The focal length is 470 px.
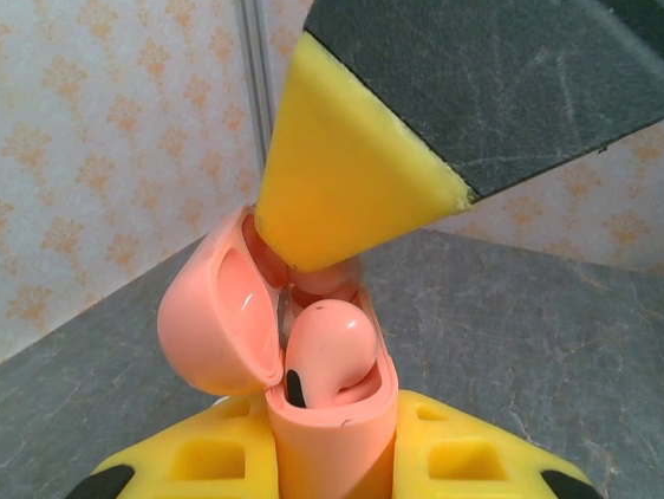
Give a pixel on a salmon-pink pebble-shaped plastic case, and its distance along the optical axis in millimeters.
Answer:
(330, 457), 66 millimeters

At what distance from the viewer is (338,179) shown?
7.1 cm

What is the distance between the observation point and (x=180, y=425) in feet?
0.239

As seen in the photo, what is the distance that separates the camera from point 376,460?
69mm

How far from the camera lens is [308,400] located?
7.0cm

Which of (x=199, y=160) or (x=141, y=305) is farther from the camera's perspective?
(x=199, y=160)

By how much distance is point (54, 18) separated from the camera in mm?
551

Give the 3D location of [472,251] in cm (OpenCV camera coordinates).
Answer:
(21.0, 0.2, 69.7)

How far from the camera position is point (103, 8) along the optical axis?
59.7cm

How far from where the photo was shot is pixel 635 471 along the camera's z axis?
1.265 ft

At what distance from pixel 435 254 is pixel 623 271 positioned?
25.1 centimetres

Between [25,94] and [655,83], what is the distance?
0.647 m

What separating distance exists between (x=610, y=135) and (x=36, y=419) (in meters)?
0.567

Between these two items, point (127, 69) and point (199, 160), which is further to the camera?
point (199, 160)

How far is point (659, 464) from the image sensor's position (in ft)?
1.277

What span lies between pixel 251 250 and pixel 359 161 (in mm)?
33

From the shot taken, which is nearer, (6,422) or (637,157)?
(6,422)

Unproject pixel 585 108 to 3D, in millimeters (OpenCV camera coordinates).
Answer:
(34, -19, 61)
